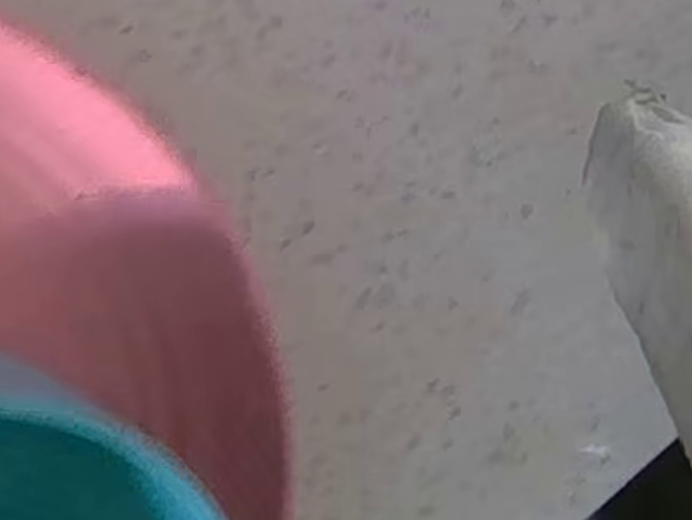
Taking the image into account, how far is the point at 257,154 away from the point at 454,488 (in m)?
0.10

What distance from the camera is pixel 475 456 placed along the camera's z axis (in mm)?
296

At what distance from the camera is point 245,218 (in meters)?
0.24

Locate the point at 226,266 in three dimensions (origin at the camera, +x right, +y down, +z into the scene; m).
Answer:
(-0.023, 0.001, 0.213)

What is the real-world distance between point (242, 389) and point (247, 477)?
18 mm

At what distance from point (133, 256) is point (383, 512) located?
104 mm

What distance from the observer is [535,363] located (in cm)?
30.0

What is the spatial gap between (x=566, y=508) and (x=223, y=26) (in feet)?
0.54

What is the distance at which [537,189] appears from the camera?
0.29 meters

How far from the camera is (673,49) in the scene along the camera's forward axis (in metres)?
0.30

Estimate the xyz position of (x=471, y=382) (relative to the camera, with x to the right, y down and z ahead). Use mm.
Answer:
(28, 29, 289)

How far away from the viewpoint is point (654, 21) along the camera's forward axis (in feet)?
0.97

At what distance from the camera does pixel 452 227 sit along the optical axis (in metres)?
0.28

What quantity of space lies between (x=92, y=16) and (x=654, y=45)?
0.15 metres

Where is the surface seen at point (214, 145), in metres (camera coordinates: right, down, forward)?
(-0.027, -0.024, 0.234)

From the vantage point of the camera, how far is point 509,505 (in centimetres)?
30.7

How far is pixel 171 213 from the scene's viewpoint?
0.684 ft

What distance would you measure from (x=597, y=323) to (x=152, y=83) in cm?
14.2
